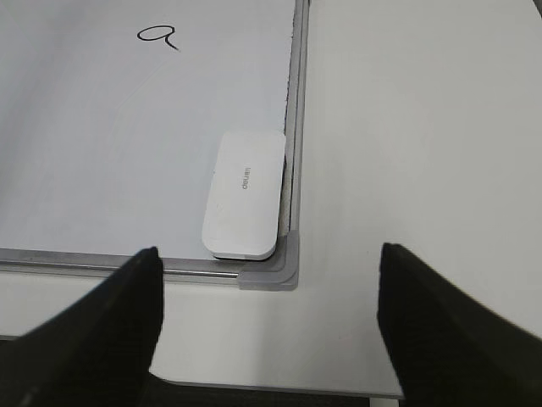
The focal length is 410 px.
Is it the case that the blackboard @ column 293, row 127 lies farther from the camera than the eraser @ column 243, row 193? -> yes
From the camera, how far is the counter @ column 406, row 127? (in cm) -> 43.4
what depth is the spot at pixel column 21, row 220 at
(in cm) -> 39.1
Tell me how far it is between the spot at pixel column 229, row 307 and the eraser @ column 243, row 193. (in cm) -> 9.6
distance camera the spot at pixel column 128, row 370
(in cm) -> 9.4
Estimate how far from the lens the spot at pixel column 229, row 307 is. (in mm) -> 340
